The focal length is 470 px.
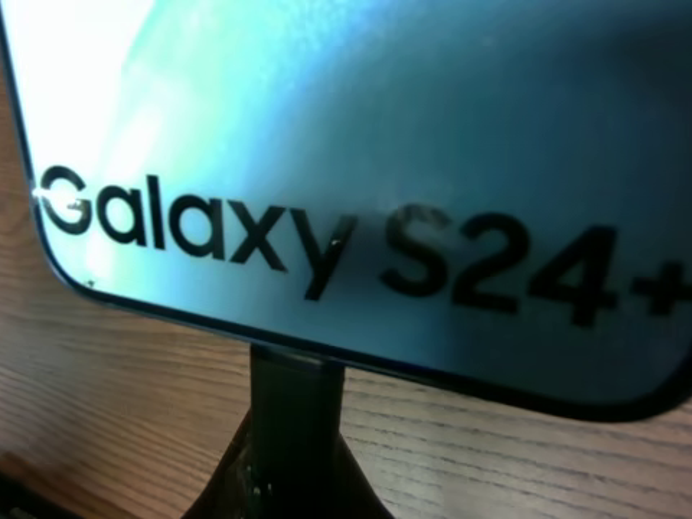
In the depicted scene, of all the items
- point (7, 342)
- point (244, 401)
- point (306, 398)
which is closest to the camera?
point (306, 398)

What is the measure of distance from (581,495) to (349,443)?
102 millimetres

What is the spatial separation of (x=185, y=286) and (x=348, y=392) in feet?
0.640

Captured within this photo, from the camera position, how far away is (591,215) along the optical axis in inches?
1.49

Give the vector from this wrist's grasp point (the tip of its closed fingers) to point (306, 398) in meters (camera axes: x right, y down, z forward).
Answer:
(0.004, -0.016, -0.033)

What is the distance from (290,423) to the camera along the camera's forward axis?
0.207ft

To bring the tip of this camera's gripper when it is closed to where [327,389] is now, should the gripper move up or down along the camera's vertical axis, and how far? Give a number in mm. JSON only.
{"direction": "up", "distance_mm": 17}

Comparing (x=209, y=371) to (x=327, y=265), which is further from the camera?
(x=209, y=371)

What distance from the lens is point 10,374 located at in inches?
12.46

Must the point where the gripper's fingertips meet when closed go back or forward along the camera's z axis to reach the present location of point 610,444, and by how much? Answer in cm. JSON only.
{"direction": "forward", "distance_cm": 10.7}

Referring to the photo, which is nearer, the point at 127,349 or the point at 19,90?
the point at 19,90

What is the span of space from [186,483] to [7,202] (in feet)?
0.744

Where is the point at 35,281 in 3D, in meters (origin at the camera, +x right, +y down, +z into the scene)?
(-0.213, 0.016, 0.301)

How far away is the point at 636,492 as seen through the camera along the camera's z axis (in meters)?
0.200

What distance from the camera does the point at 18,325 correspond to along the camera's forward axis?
31.0 cm

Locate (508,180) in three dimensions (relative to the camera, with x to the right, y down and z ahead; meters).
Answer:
(0.013, -0.006, 0.039)

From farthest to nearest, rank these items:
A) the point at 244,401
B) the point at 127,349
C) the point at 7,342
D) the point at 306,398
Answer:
1. the point at 7,342
2. the point at 127,349
3. the point at 244,401
4. the point at 306,398

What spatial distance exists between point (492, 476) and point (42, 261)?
0.299 m

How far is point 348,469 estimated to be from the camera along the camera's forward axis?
67 mm

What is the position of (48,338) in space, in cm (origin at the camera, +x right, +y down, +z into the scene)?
(-20.4, 5.4, 30.2)

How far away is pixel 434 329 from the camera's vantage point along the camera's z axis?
1.77 inches

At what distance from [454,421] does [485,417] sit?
0.044 feet

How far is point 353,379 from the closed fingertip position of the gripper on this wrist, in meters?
0.143

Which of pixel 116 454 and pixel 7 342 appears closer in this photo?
pixel 116 454

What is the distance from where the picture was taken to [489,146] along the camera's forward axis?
0.126ft

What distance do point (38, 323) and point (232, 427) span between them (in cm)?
16.4

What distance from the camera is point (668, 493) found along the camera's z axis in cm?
19.6
